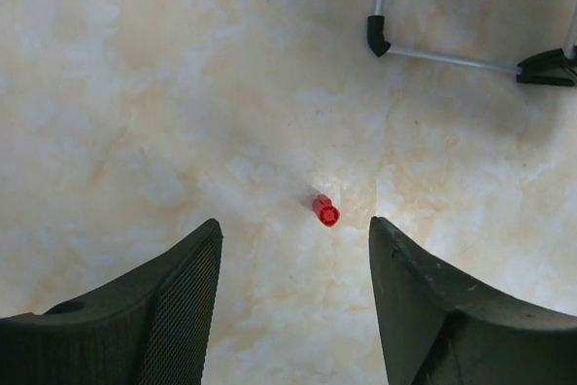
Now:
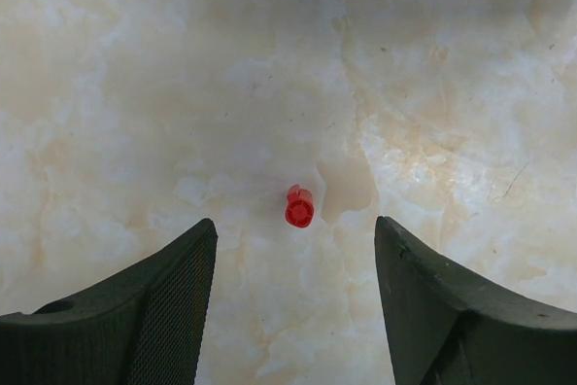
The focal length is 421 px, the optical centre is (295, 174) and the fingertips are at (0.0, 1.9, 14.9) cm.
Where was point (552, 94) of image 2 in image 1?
[514, 197]
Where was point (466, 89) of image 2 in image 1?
[461, 172]
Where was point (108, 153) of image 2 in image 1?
[187, 116]
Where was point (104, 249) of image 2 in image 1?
[154, 188]
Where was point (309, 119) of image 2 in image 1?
[347, 150]
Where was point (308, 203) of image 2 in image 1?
[336, 210]
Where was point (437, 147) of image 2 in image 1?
[427, 204]
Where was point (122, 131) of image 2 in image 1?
[205, 105]
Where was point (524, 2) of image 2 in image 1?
[518, 128]
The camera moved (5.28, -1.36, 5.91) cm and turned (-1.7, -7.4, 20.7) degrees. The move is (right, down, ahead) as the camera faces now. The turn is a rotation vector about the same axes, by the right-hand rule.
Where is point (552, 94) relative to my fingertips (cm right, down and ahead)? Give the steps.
Same point in image 1: (514, 197)
Lens distortion: small
Without the rotation = (514, 197) rotated by (1.7, 7.4, -20.7) degrees = (579, 90)
Parallax in x = 579 - 552 = 27 px
Pixels from centre = 579 - 295 = 284 px
Depth = (focal length * move right - pixels from centre * move ahead) / parallax = (421 * 5.28 - 284 * 5.91) / 27 = (2222.88 - 1678.44) / 27 = 544.44 / 27 = 20.2 cm
Right of the camera = (x - centre x) * depth / focal length = (552 - 295) * 20.2 / 421 = 12.3 cm
Down from the camera = (y - centre y) * depth / focal length = (94 - 174) * 20.2 / 421 = -3.8 cm
From the fingertips = (right, down, depth) - fingertips = (12.3, -3.8, 20.2) - (0.0, 1.9, 14.9) = (12.3, -5.7, 5.3) cm
Between the fingers? no
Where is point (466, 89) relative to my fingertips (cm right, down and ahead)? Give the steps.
Same point in image 1: (461, 172)
Lens distortion: small
Without the rotation = (461, 172) rotated by (1.7, 7.4, -20.7) degrees = (512, 87)
Parallax in x = 512 - 466 = 46 px
Pixels from centre = 512 - 295 = 217 px
Depth = (focal length * move right - pixels from centre * move ahead) / parallax = (421 * 5.28 - 217 * 5.91) / 46 = (2222.88 - 1282.47) / 46 = 940.41 / 46 = 20.4 cm
Right of the camera = (x - centre x) * depth / focal length = (466 - 295) * 20.4 / 421 = 8.3 cm
Down from the camera = (y - centre y) * depth / focal length = (89 - 174) * 20.4 / 421 = -4.1 cm
From the fingertips = (right, down, depth) - fingertips = (8.3, -4.1, 20.4) - (0.0, 1.9, 14.9) = (8.3, -6.0, 5.5) cm
Between the fingers? no
